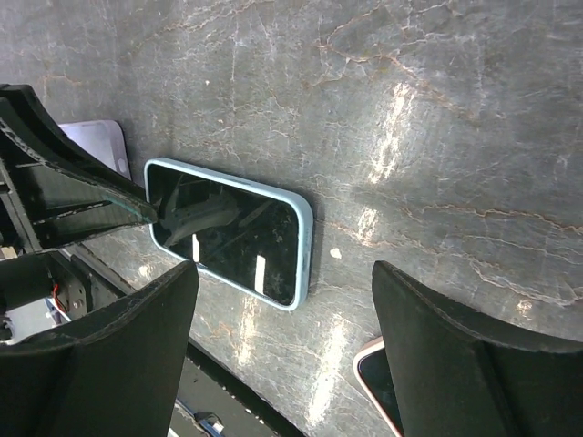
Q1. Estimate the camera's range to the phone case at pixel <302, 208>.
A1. 199 mm.

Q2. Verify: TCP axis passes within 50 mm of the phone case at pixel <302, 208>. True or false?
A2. True.

